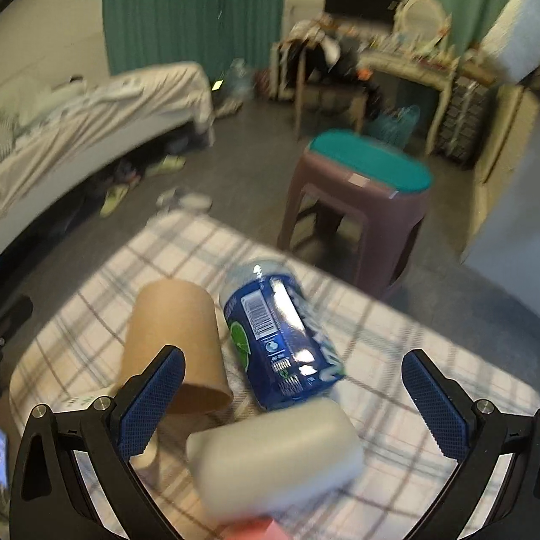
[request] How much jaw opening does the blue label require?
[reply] 6.1cm
